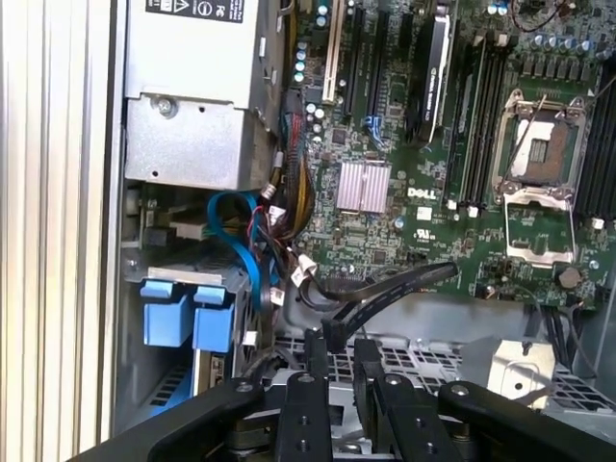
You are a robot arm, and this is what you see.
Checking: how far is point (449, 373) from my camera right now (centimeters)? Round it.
33 cm.
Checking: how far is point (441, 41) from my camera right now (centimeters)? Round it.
26 cm.
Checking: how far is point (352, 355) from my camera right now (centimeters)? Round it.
35 cm.
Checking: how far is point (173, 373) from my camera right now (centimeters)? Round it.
33 cm.
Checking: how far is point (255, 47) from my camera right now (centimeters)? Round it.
20 cm.
